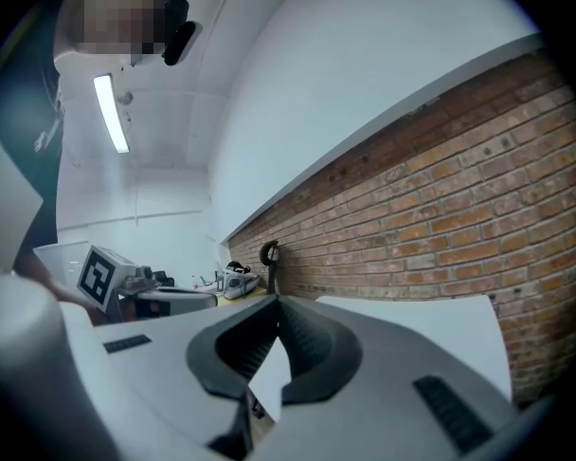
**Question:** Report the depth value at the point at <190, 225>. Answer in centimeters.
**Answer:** Roughly 216.2cm.

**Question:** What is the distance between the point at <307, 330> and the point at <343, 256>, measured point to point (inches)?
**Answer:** Roughly 26.2in.

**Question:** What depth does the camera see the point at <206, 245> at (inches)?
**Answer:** Roughly 88.0in.

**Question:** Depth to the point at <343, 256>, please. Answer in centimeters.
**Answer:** Roughly 68.2cm.

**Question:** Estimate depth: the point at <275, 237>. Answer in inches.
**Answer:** Roughly 45.3in.

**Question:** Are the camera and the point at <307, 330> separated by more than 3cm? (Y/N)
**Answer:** Y.

